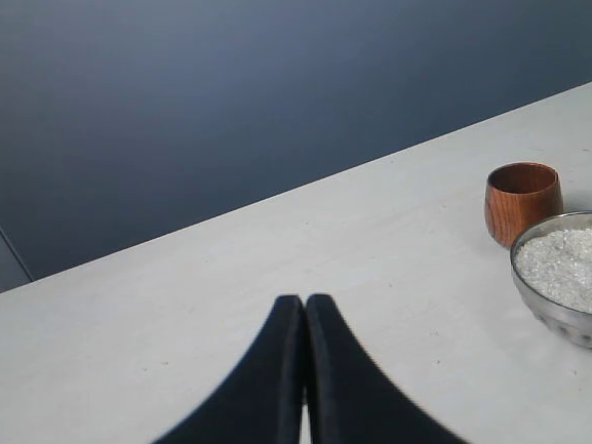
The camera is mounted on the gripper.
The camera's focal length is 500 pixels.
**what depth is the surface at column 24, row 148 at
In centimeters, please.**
Close to 94.5 centimeters.

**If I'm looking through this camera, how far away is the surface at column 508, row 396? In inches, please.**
It's about 16.2 inches away.

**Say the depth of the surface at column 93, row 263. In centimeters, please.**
I'd say 75.2 centimeters.

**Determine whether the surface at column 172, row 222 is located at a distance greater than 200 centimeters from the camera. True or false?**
false

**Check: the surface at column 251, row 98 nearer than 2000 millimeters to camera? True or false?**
true

